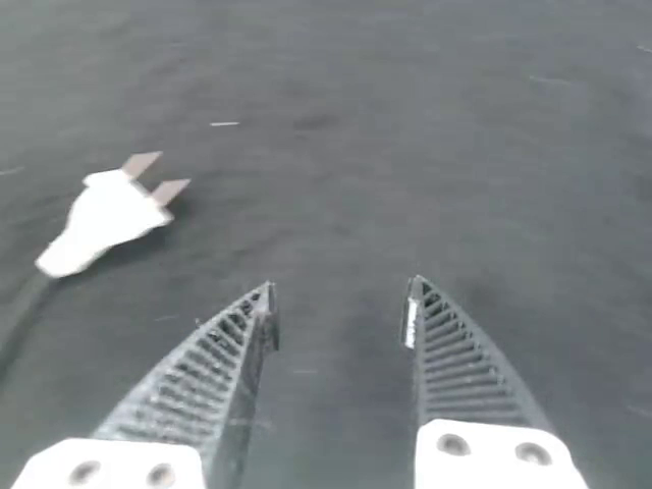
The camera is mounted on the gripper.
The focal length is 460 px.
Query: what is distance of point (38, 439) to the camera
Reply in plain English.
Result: Somewhere near 0.150 meters.
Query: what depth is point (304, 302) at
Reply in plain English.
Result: That's 0.158 meters.
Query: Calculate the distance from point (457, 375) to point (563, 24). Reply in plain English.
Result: 0.158 meters
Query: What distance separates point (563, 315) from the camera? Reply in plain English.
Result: Roughly 0.156 meters.
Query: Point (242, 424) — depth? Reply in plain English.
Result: I'd estimate 0.098 meters.
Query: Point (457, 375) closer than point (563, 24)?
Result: yes
